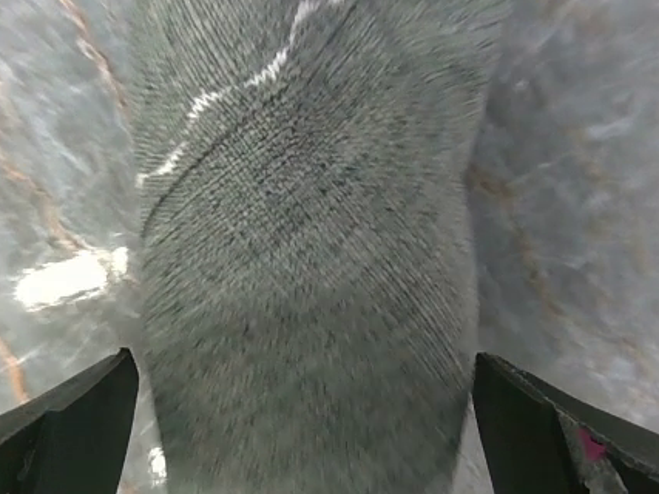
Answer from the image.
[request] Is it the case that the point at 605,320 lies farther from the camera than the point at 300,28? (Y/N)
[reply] Y
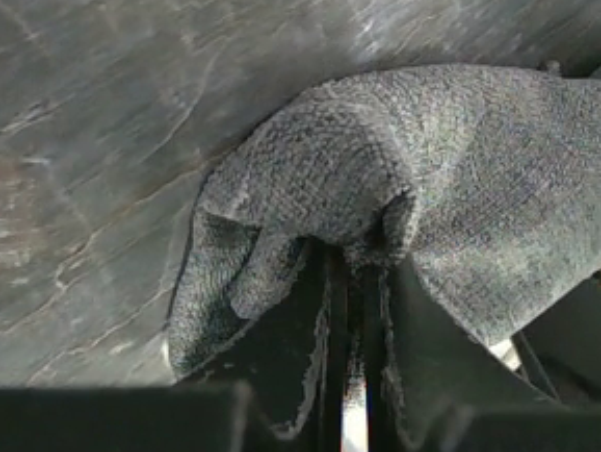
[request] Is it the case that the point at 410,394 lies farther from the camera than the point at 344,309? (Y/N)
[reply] N
